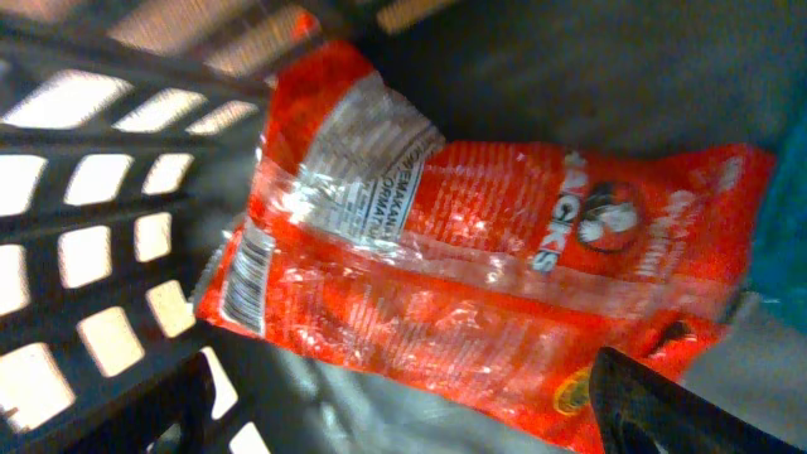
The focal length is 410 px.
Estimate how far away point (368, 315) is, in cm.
11.8
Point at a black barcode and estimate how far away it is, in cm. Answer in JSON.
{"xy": [245, 285], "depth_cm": 12.4}
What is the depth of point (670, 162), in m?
0.110
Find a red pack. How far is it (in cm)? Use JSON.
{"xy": [444, 265], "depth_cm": 10.6}
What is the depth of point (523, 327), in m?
0.112
